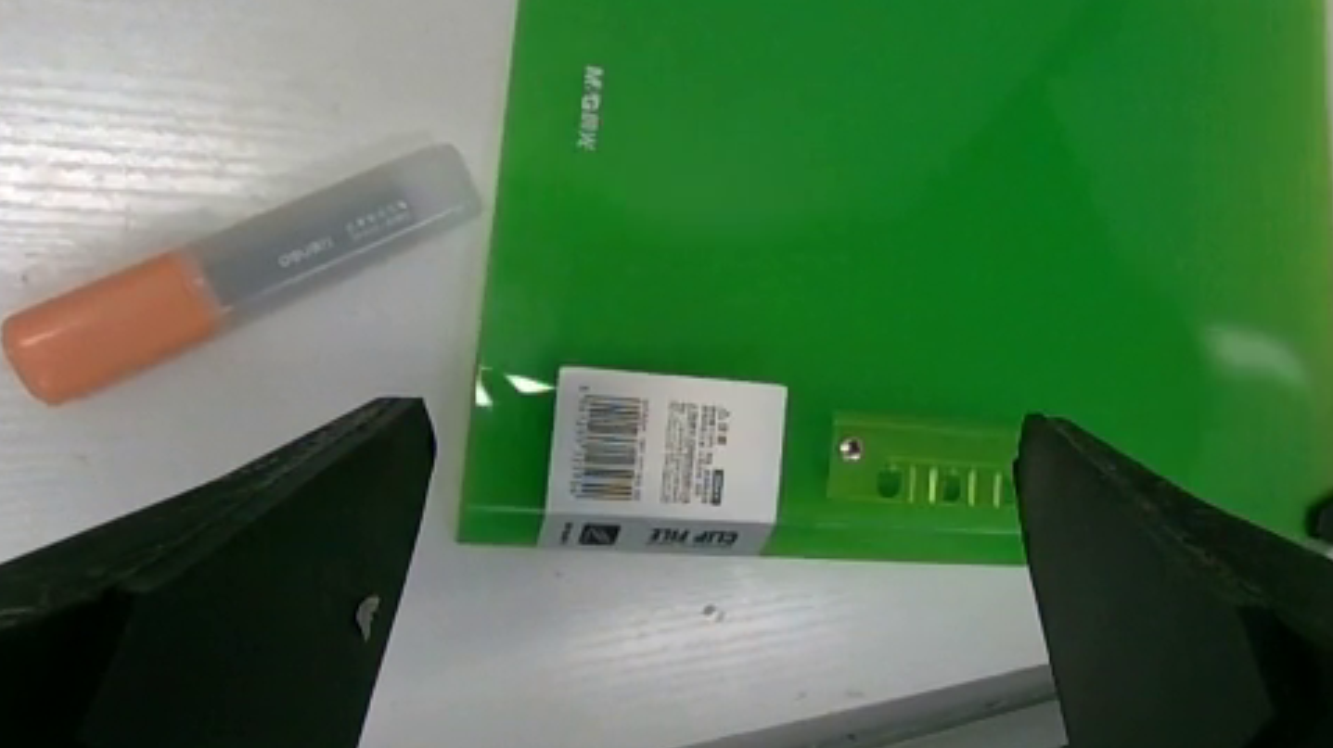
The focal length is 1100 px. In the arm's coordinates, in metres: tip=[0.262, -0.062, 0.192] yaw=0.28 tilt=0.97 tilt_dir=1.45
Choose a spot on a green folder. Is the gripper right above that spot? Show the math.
Green folder: pixel (916, 129)
Spot straight below the gripper: (424, 353)
Gap right in the picture ≈ 0.168 m
Gap up in the picture ≈ 0.075 m
Picture right, in the arm's axes = (cos(yaw), sin(yaw)) = (cos(0.28), sin(0.28)) = (0.961, 0.276)
Picture up, in the arm's axes = (-sin(yaw), cos(yaw)) = (-0.276, 0.961)
Move = gap right * picture right + gap up * picture up = 0.168 * (0.961, 0.276) + 0.075 * (-0.276, 0.961) = (0.141, 0.118) m
Goal = tip + move = (0.262, -0.062) + (0.141, 0.118) = (0.403, 0.056) m
Distance to move = sqrt(0.141^2 + 0.118^2) = 0.184 m
Lined up (within 0.02 m)? 0.184 >= 0.02, so no
